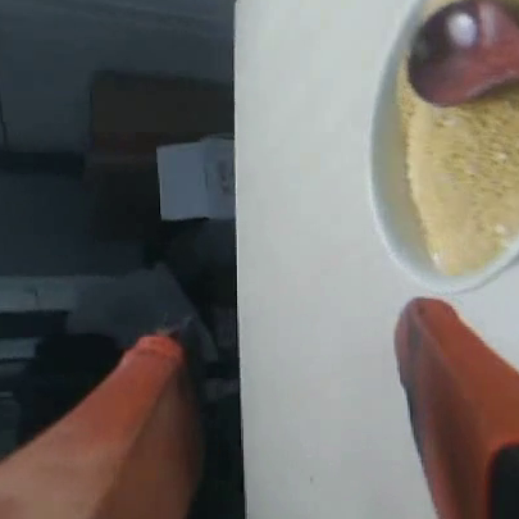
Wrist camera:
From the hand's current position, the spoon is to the right.
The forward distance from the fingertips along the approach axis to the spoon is four inches.
